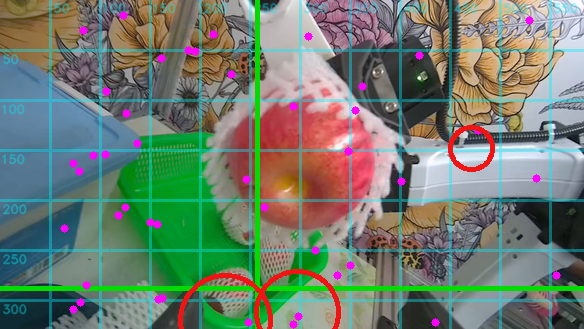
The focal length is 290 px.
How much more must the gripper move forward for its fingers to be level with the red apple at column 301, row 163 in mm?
26 mm
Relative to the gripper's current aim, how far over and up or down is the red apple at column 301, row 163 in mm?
left: 2 mm, up: 36 mm
